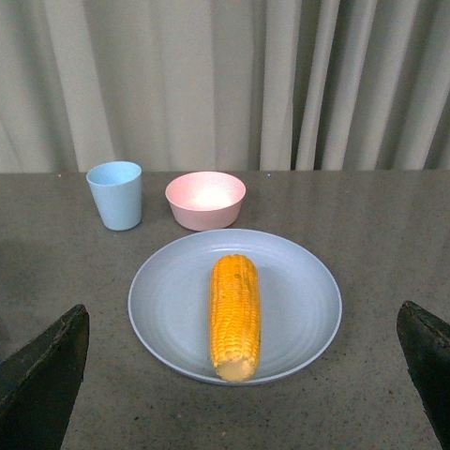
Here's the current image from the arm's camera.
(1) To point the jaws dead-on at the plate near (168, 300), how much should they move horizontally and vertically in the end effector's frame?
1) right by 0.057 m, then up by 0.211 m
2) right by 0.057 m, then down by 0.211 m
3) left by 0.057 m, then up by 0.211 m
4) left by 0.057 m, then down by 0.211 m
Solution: 4
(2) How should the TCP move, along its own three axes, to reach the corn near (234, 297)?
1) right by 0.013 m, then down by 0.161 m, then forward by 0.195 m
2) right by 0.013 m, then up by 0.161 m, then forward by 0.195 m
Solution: 1
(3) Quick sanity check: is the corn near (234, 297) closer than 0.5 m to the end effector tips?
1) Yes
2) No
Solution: 1
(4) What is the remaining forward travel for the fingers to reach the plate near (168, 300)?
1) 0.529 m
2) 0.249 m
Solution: 2
